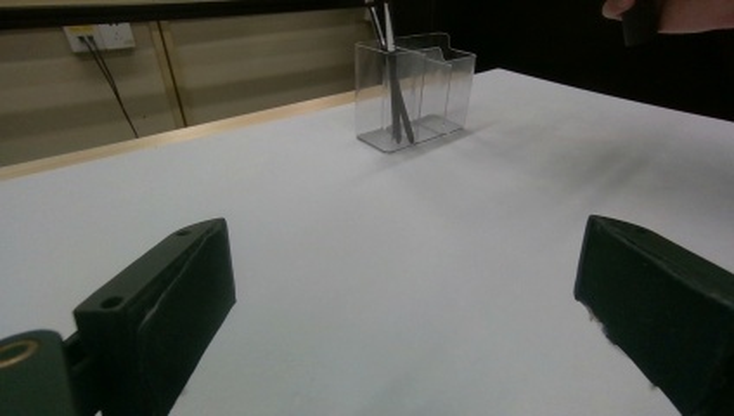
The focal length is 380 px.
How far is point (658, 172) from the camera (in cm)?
37.1
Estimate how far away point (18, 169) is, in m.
0.401
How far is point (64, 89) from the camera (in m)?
1.144
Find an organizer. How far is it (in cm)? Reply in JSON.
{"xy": [414, 80], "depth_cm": 36.7}
